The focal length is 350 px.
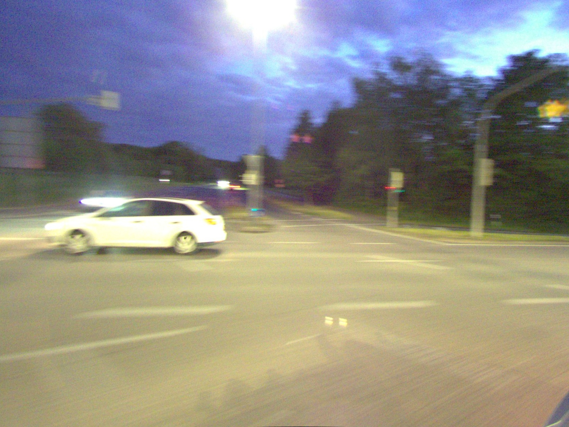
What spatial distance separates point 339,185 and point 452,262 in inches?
1362

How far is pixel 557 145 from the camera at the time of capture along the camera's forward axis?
77.2ft

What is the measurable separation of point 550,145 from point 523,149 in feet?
6.95

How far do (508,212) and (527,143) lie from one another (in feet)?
18.0

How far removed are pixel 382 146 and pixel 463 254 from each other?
1013 inches

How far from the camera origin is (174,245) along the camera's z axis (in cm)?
903

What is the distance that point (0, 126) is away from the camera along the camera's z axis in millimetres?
24372

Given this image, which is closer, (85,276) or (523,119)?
(85,276)

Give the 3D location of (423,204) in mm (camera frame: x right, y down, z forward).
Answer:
(12098, -763, 30000)

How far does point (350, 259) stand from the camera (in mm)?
9081

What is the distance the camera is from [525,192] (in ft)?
83.5

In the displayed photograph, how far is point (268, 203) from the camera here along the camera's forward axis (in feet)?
156

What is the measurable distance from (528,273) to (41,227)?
56.5ft

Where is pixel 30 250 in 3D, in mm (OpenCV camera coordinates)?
(-6396, 895, 9270)

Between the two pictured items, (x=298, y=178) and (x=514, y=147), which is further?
(x=298, y=178)

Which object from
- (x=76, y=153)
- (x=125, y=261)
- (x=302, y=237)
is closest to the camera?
(x=125, y=261)

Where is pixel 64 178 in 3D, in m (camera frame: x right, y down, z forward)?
(-26.03, -4.04, 43.20)

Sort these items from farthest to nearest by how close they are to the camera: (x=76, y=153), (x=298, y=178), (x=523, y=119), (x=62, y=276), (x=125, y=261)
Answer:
(x=76, y=153)
(x=298, y=178)
(x=523, y=119)
(x=125, y=261)
(x=62, y=276)

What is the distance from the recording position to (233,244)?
11246 millimetres

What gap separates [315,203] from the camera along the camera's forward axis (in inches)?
1836

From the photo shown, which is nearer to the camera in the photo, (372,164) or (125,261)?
(125,261)

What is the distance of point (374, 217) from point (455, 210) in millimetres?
6553

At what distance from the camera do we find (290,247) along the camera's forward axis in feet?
36.0
